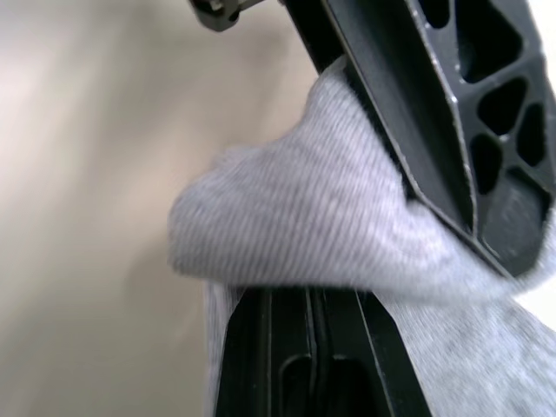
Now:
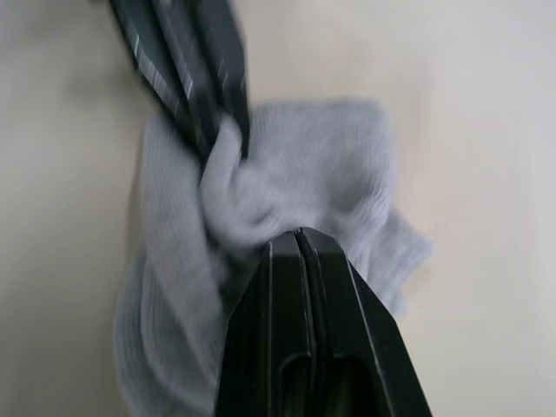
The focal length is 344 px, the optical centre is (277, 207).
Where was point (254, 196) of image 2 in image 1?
hidden
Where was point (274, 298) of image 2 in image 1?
on the gripper
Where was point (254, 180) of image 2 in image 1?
hidden
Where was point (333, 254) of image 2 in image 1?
on the gripper
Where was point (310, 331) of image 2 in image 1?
on the gripper
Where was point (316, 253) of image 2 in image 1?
on the gripper
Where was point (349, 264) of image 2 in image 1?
on the gripper
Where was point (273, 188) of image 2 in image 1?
hidden
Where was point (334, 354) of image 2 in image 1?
on the gripper
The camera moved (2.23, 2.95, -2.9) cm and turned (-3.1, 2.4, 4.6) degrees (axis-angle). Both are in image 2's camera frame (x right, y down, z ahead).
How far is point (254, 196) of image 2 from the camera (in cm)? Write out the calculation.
In image 1: hidden, so can't triangulate
Depth ≈ 9.7 cm
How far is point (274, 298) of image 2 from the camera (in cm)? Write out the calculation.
In image 1: it moves with the camera, so can't triangulate
Depth ≈ 6.2 cm
